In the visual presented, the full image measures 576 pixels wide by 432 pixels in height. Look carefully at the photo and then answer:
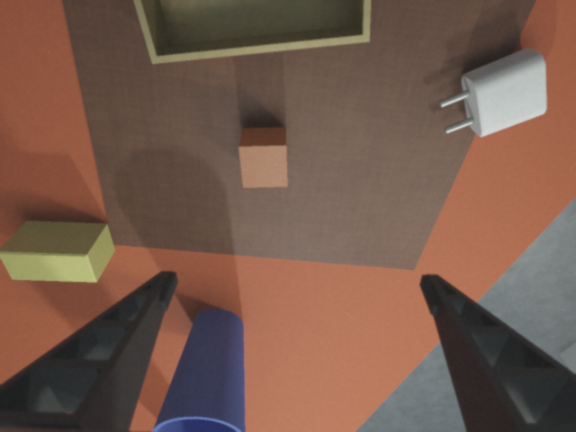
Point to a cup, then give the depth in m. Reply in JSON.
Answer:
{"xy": [208, 378], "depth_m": 0.290}

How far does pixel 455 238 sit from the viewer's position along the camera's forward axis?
307mm

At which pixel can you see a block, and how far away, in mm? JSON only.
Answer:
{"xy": [58, 251], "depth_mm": 262}

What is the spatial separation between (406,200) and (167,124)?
0.184m

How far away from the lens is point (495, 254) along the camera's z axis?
319 millimetres

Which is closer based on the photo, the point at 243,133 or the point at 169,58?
the point at 169,58

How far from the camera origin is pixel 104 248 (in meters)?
0.289

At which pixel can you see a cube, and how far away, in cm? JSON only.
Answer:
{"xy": [264, 157], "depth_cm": 22.7}

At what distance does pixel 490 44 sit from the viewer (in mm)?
218

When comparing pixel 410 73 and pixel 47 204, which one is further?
pixel 47 204

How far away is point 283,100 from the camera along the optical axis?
0.236 m

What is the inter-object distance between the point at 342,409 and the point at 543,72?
0.438 meters

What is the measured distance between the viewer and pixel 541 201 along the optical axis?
0.939 feet

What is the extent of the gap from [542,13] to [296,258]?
0.235 m

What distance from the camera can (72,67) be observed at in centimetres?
22.4

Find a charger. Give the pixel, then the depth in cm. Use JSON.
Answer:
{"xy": [502, 93], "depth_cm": 21.2}

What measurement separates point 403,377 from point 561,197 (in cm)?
26.6

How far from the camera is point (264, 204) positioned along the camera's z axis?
28.4 cm

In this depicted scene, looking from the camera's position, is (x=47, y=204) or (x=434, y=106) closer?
(x=434, y=106)

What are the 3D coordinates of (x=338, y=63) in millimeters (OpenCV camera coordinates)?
(31, -94, 223)

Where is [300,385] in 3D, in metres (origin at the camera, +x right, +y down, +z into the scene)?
(0.015, 0.206, 0.440)
